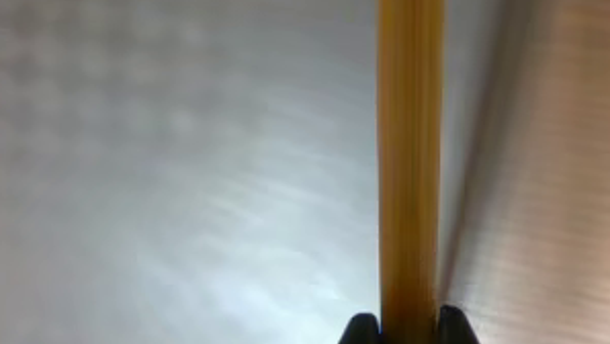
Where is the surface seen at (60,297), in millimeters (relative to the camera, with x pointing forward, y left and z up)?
(287, 97, -50)

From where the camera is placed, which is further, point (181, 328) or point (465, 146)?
point (181, 328)

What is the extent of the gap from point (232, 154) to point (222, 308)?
2.51 inches

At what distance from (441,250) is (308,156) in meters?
0.06

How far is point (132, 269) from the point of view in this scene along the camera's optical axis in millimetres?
276

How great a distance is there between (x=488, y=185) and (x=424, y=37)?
168mm

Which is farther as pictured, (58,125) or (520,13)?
(58,125)

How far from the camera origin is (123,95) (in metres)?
0.25

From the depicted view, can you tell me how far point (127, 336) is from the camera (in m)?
0.29

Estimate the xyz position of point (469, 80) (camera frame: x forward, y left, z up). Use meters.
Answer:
(0.223, -0.057, 0.031)

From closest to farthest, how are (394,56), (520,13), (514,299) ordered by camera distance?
(394,56), (520,13), (514,299)

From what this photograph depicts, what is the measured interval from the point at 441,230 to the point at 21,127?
6.41 inches

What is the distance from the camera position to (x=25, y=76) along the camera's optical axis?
0.852 feet

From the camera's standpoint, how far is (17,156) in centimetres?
27.1

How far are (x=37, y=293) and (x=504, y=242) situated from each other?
0.19 meters

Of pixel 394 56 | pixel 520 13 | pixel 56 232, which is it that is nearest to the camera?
pixel 394 56

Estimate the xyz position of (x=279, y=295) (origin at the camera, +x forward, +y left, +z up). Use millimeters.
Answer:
(266, 9, -48)

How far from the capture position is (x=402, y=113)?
0.265 feet

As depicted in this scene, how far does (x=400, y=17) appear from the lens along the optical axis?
7.6 centimetres

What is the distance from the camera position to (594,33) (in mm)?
212

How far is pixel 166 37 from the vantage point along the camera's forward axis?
0.797ft

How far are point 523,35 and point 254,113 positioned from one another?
3.89 inches

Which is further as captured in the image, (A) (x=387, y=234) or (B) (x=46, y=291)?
(B) (x=46, y=291)
